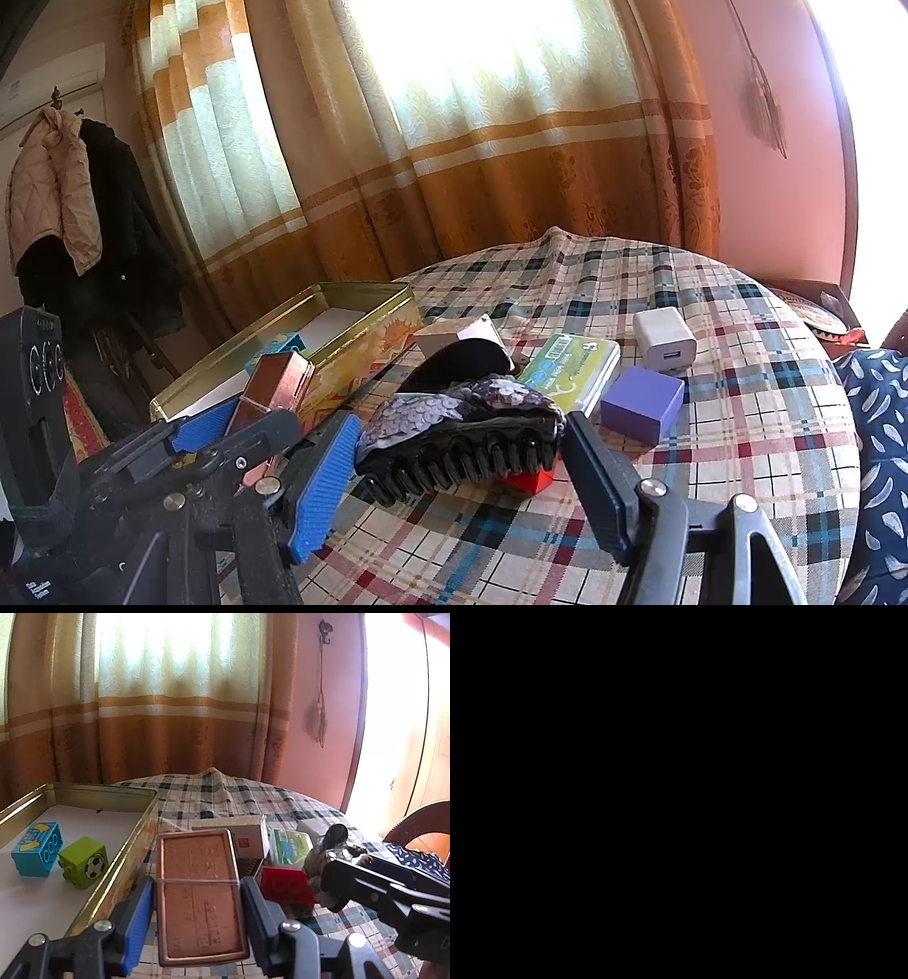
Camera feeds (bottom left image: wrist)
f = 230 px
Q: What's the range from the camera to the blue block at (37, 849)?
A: 16.3 cm
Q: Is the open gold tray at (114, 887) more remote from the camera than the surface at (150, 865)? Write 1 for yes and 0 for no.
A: 0
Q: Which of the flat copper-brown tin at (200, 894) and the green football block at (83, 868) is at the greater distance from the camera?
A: the green football block
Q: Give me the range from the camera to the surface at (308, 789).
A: 102.3 cm
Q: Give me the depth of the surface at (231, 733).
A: 75.7 cm
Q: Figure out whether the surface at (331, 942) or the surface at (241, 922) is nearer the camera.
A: the surface at (331, 942)
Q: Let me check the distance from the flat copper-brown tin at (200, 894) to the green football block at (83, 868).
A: 13.1 cm
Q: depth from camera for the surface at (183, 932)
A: 8.9 cm
